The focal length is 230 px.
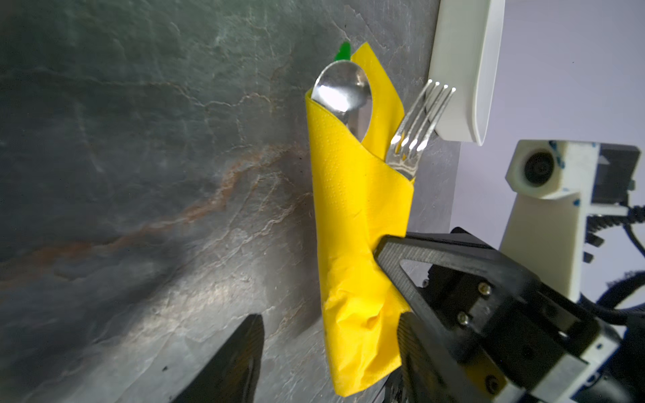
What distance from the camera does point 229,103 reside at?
0.113 m

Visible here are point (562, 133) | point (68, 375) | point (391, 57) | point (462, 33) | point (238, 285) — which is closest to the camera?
point (68, 375)

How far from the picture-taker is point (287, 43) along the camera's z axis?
134mm

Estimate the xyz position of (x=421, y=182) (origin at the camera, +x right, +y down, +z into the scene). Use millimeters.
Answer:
(150, -24, 358)

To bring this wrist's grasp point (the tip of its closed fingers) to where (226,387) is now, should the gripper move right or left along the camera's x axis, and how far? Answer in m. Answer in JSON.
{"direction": "left", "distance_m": 0.027}

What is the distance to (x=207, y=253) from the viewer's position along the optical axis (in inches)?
4.45

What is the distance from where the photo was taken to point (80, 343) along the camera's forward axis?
8.2 centimetres

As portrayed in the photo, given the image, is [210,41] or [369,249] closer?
[210,41]

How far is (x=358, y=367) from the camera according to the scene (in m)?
0.147

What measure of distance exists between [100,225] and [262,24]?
0.114m

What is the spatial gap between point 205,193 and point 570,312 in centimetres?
19.5

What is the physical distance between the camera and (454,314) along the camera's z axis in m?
0.139

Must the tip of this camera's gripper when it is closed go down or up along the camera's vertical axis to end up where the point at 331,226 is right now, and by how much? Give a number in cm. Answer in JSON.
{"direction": "up", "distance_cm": 3.6}

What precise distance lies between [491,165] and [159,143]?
69.2 cm

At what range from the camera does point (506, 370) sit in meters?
0.120

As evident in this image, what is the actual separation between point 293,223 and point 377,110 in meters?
0.085

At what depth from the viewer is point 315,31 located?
15.1 centimetres

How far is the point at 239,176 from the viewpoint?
0.121 metres

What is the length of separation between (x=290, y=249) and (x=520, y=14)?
0.751 meters

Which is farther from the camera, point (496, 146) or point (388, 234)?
point (496, 146)

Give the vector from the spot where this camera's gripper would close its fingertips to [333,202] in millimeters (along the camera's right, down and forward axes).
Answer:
(4, -49, 29)

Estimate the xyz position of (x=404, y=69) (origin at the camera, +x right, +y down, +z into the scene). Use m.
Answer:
(0.090, -0.139, 0.261)

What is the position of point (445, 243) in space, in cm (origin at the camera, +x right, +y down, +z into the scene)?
(7.8, 2.8, 14.9)

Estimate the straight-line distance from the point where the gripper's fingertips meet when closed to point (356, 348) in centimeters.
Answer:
6.5

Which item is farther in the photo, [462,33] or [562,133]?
[562,133]

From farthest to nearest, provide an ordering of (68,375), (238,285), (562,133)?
(562,133), (238,285), (68,375)

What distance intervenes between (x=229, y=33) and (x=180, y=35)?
23mm
